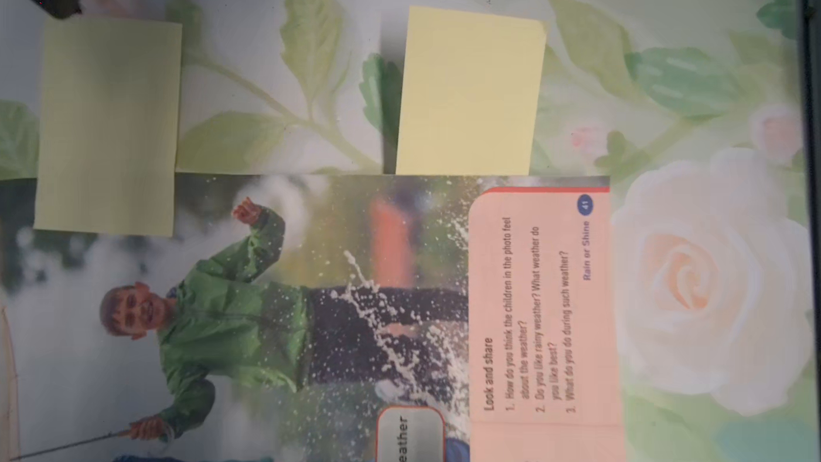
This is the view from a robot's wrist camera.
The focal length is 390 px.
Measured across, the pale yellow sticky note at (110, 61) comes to 6 centimetres.
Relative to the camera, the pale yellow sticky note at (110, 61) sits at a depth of 17 centimetres.
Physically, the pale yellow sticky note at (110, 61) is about 9 centimetres in length.
